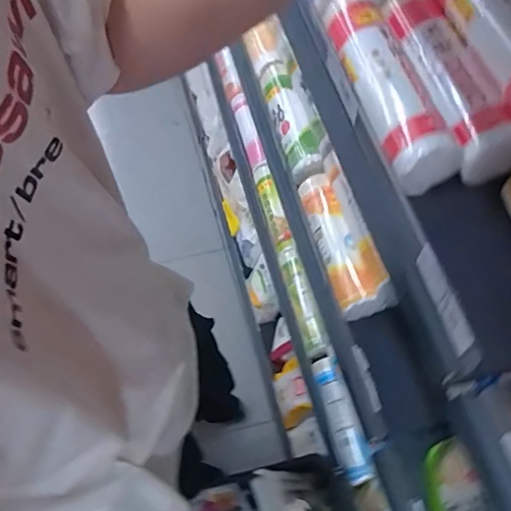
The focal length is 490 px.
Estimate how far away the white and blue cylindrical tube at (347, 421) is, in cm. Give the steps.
Edges: (325, 356), (361, 483)
Physical size ~ 25.6 cm
Size in the image = sqrt((361 - 325)**2 + (483 - 356)**2) = 132 px
Depth = focal length * physical size / size in the image = 490 * 25.6 / 132 = 95.0 cm
